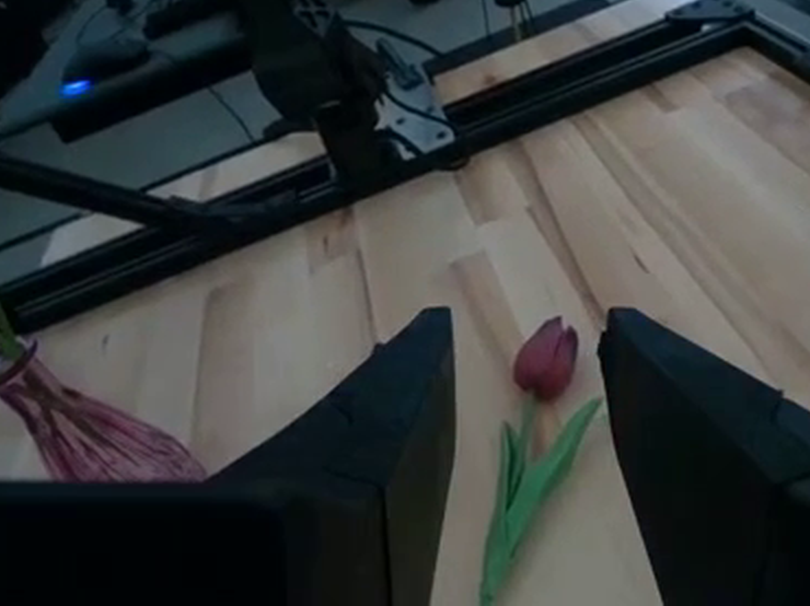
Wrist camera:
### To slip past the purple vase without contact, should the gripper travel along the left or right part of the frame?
right

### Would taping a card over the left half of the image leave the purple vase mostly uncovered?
no

